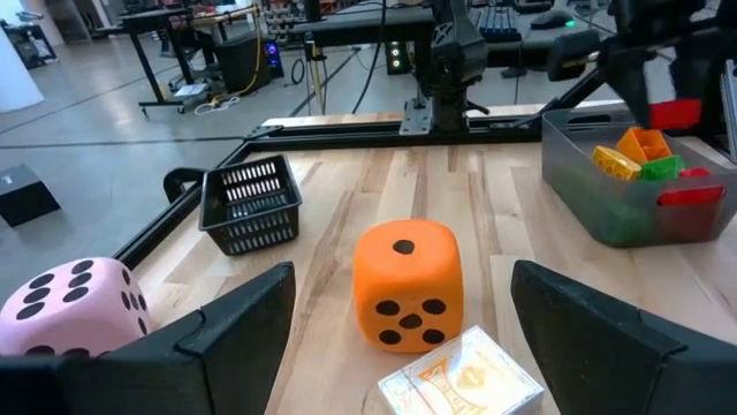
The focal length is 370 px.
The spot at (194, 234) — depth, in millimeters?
482 mm.
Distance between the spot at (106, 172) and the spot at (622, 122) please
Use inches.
Around 138 in, point to point.
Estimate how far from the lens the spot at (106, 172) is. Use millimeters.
It's roughly 2974 mm from the lens.
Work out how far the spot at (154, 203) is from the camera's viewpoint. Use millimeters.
Roughly 2450 mm.
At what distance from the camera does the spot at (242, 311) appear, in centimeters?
Around 7 cm.
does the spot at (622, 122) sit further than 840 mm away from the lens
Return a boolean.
false
